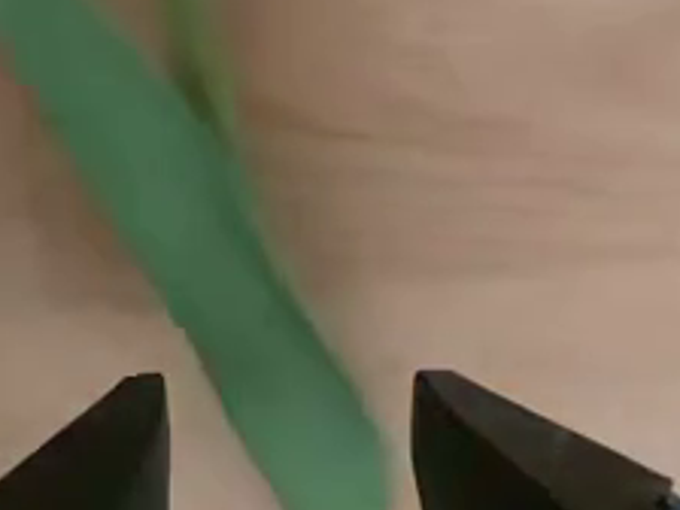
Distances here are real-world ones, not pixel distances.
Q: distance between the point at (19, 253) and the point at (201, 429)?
~1.4 inches.
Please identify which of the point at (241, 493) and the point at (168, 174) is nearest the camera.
The point at (168, 174).
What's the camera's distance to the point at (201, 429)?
~5.3 inches.
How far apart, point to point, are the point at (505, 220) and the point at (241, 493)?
~2.1 inches.
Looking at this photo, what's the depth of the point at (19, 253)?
~4.7 inches.
